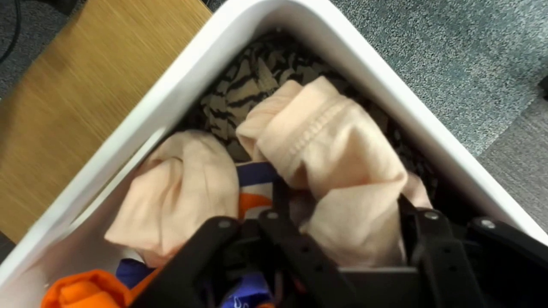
Depth to the point at (x=209, y=89), please.
around 18.3 cm

Depth to the point at (x=161, y=60), please.
around 26.4 cm

Depth to the point at (x=519, y=145), please.
around 95.3 cm

Depth to the point at (x=489, y=72), please.
around 87.1 cm

Depth to the point at (x=33, y=106), please.
around 28.0 cm

